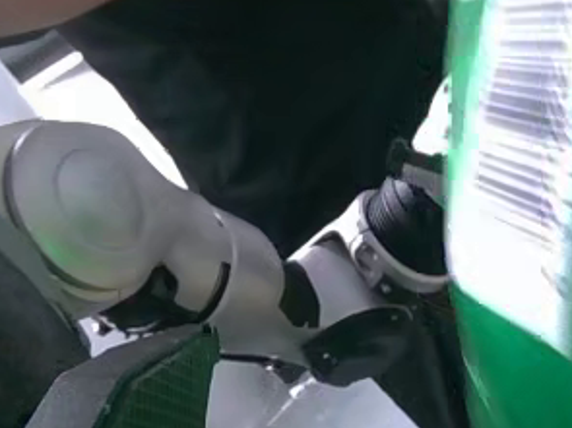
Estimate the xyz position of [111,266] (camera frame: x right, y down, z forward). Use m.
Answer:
(-0.062, 0.019, 0.290)

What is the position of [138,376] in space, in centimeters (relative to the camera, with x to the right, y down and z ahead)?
(-1.5, 1.7, 8.2)

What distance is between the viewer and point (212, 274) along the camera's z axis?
0.343 m

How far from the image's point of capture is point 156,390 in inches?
3.28

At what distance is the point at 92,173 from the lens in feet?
0.965

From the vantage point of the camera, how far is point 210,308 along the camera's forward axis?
13.62 inches

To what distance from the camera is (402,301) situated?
0.406 meters

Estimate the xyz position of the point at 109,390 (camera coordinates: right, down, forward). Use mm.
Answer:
(-17, 18, 79)

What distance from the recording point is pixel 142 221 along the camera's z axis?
0.305 meters

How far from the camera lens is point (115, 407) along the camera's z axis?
7.5cm

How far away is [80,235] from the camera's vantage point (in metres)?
0.281

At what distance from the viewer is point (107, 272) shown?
0.945 ft
